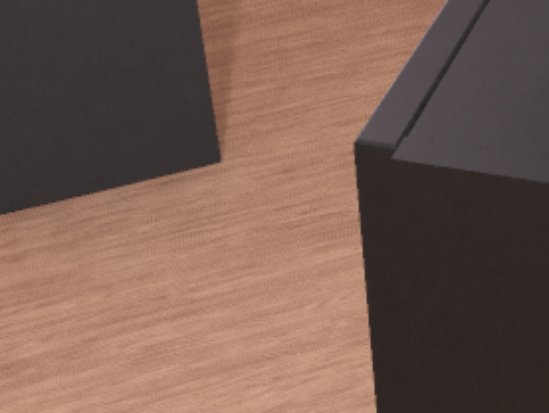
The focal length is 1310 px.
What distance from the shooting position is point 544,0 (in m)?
0.44

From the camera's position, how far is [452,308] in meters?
0.40

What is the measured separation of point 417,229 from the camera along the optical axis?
0.39m

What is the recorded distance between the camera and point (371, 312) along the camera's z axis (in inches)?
16.70

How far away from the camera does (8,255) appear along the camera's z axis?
215.7cm

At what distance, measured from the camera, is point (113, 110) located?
219.1cm

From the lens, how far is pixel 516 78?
40.4cm

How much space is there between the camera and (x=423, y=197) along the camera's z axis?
0.38 metres

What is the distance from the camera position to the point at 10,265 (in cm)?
213.5
